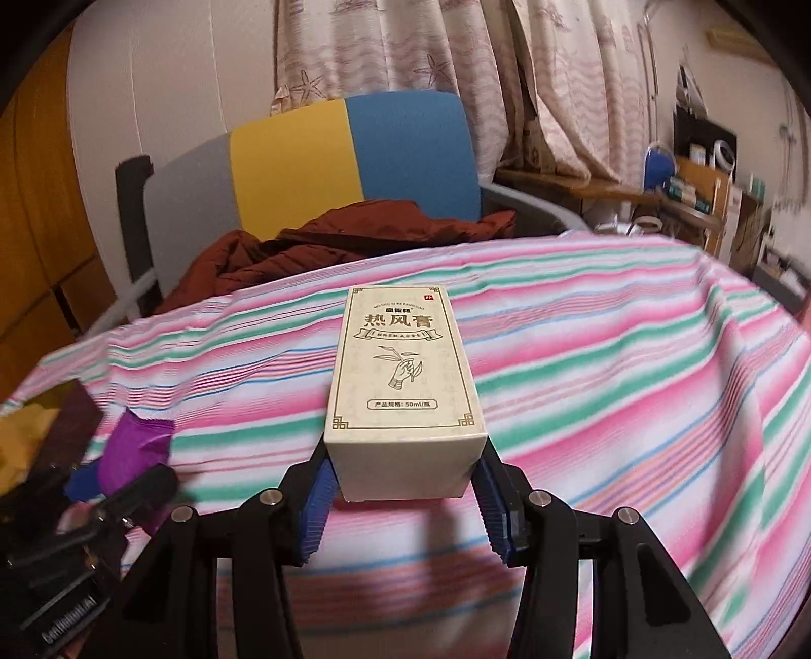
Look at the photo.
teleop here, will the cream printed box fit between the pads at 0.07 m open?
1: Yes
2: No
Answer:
1: Yes
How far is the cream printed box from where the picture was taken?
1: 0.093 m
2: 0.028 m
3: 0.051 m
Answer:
1: 0.093 m
